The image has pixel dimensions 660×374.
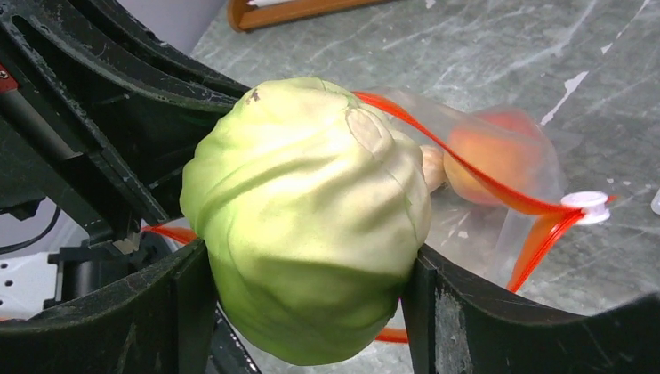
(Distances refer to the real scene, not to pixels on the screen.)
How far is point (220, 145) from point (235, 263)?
0.04 m

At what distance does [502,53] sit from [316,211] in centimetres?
35.0

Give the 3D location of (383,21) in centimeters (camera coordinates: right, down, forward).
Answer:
(6.3, -19.3, 45.4)

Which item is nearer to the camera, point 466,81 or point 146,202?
point 146,202

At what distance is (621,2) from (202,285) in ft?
1.35

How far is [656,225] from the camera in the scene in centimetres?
28.7

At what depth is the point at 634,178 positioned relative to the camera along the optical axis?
0.987 ft

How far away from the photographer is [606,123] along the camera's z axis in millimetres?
319

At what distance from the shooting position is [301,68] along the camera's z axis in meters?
0.50

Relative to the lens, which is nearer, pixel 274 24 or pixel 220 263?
pixel 220 263

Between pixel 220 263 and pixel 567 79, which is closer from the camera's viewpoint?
pixel 220 263

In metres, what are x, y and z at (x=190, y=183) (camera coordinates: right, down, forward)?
(-0.045, -0.001, 0.123)

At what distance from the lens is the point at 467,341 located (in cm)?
6.7

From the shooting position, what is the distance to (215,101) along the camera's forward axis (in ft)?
0.51

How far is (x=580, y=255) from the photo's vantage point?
0.31 m

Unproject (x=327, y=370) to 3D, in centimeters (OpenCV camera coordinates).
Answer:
(-0.2, 18.4, 38.3)

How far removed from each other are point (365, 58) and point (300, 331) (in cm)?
39.6

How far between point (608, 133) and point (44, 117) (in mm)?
376

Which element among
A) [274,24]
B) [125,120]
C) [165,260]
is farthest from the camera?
[274,24]

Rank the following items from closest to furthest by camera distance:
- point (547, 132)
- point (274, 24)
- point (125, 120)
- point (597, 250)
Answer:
point (125, 120) < point (597, 250) < point (547, 132) < point (274, 24)

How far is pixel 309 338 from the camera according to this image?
11.5cm

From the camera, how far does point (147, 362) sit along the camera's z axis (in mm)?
77

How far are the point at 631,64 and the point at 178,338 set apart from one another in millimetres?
392
